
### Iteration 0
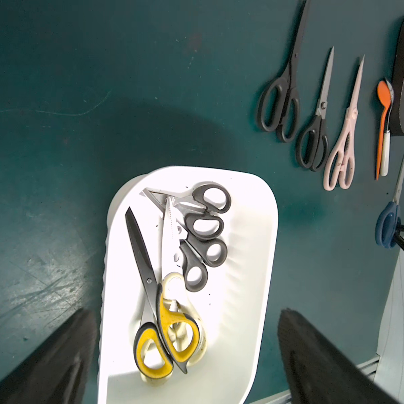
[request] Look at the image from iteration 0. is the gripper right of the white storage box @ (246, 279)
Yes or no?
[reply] No

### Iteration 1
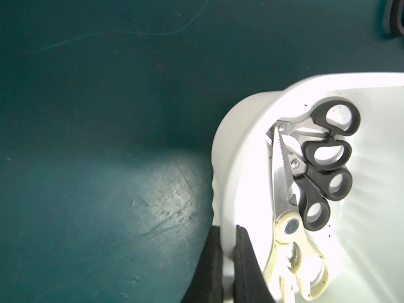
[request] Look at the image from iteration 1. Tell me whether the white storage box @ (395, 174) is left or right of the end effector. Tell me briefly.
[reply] Looks like right.

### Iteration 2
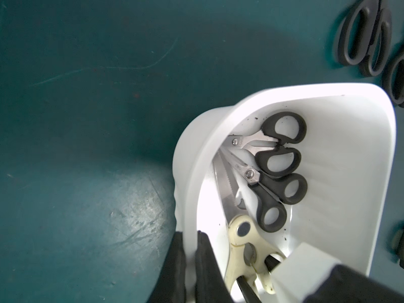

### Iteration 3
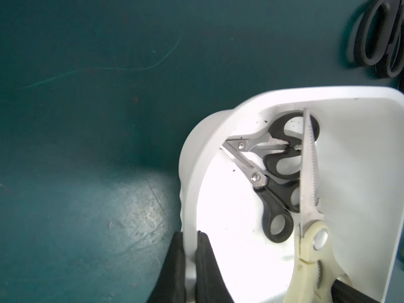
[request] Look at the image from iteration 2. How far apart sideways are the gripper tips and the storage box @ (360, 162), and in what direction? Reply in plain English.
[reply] 135 millimetres to the right to line up with the storage box @ (360, 162).

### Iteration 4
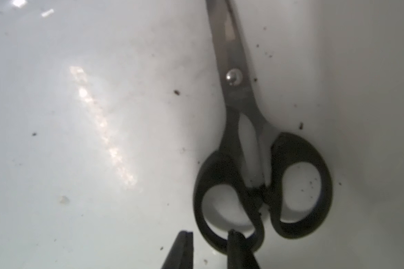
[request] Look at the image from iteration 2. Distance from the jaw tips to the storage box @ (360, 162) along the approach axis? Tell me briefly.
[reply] 53 millimetres more.
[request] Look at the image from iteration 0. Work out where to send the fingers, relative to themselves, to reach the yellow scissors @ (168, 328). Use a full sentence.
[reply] I'd say 21 millimetres to the left, 135 millimetres down and 91 millimetres forward.
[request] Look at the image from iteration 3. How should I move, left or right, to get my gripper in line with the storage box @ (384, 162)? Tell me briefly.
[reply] Right, as far as I can tell.
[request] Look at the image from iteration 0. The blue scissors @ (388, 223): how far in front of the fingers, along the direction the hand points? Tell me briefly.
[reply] Around 249 millimetres forward.
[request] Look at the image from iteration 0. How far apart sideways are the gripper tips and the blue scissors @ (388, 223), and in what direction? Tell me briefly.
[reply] It's 330 millimetres to the right.
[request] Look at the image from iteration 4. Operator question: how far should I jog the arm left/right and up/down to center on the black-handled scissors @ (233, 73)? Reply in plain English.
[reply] 7 millimetres to the right and 64 millimetres up in the tool frame.
